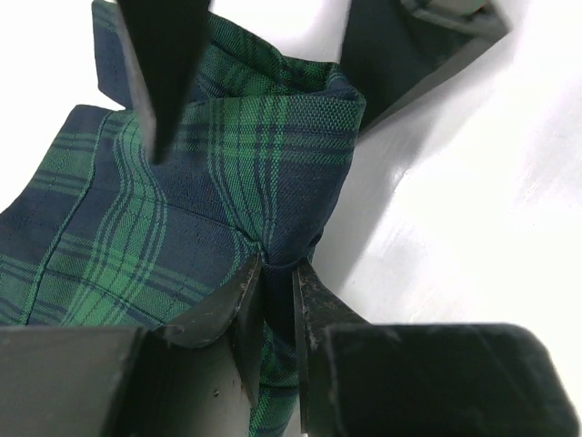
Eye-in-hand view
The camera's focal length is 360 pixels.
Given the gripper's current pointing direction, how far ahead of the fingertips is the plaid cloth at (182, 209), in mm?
30 mm
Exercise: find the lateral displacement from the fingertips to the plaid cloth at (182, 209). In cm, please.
left 4.7 cm
